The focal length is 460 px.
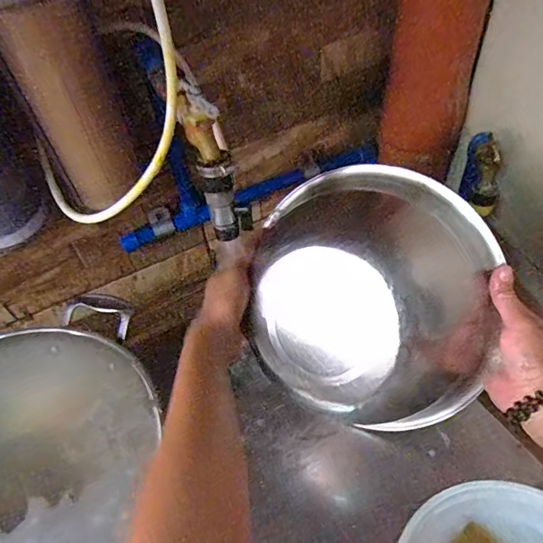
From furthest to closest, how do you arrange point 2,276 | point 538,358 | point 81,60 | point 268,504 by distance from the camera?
point 2,276 > point 268,504 > point 81,60 > point 538,358

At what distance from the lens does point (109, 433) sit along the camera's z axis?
438 millimetres

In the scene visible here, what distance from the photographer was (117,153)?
18.17 inches

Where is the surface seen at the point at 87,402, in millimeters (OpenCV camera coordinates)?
(-187, 134, 467)

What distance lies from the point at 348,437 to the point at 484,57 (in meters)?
0.486

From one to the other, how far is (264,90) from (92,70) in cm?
25.4

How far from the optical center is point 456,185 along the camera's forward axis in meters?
0.670

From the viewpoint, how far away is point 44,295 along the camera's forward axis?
2.141ft

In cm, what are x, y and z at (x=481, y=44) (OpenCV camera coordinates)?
(25.9, -28.0, 56.5)

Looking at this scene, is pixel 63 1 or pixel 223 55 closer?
pixel 63 1

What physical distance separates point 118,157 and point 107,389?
0.787ft

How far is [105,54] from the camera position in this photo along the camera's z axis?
40.2 cm

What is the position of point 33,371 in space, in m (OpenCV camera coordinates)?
(-0.259, 0.109, 0.500)

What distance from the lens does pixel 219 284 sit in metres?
0.411

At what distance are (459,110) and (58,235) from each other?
55.3 centimetres

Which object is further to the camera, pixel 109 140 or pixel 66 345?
pixel 66 345

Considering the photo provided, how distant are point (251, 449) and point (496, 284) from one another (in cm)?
28.6

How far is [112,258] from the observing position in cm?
66.5

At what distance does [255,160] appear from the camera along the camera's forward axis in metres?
0.657

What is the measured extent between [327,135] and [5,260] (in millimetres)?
466

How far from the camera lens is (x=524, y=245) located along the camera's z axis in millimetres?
627

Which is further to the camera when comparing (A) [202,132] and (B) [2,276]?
(B) [2,276]

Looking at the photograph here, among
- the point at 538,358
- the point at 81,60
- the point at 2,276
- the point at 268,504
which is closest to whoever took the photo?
the point at 538,358
